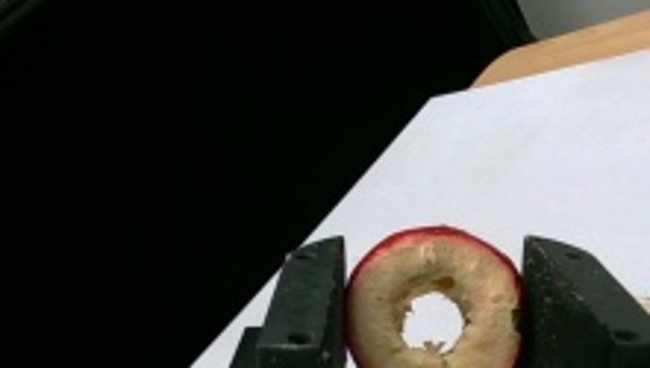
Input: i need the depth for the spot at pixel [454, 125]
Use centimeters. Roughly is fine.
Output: 54
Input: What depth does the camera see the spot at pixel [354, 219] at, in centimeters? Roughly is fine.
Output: 53
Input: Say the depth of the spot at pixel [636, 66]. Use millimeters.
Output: 409
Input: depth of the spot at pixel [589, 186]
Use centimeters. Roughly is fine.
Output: 34
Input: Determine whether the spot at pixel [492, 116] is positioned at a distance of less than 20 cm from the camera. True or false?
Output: false
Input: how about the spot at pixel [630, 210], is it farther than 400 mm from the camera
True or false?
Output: false
